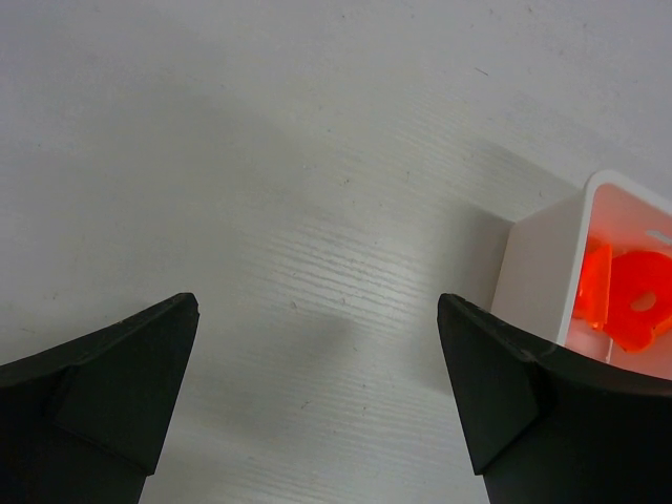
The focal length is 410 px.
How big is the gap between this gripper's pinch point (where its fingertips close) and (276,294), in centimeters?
4.5

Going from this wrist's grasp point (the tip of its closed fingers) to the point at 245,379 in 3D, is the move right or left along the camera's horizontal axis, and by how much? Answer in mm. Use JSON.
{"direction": "left", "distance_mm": 35}

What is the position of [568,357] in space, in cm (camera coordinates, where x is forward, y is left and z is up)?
(8.8, -5.0, -2.1)

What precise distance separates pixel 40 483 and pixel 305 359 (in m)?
0.122

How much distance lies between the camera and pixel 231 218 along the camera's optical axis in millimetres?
188

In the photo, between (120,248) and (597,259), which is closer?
(120,248)

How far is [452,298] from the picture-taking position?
0.141 metres

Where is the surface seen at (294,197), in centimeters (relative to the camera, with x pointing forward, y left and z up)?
(19.8, 2.1, 2.9)

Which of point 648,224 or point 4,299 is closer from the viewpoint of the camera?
point 4,299

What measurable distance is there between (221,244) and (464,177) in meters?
0.135

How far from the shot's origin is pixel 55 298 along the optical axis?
163 millimetres

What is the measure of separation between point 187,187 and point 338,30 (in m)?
0.118

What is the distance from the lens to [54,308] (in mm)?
163

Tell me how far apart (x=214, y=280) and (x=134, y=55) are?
11.0 centimetres

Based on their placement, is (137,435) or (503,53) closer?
(137,435)

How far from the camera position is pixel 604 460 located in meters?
0.063

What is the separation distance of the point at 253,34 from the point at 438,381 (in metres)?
0.197

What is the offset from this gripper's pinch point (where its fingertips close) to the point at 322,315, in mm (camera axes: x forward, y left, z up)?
(44, 2, -11)

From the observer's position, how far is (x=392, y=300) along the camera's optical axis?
0.670ft

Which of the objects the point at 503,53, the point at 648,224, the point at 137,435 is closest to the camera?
the point at 137,435

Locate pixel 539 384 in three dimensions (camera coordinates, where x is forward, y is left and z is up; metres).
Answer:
(0.080, -0.039, -0.025)

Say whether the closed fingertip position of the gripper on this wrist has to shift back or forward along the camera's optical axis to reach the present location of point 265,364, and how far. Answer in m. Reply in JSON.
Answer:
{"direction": "forward", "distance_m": 0.033}

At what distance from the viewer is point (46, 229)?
0.544 ft

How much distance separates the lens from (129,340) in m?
0.101

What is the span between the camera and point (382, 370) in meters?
0.198

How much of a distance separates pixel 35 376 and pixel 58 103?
0.484 ft

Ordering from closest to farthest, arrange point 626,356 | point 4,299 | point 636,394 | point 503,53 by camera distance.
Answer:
1. point 636,394
2. point 4,299
3. point 626,356
4. point 503,53
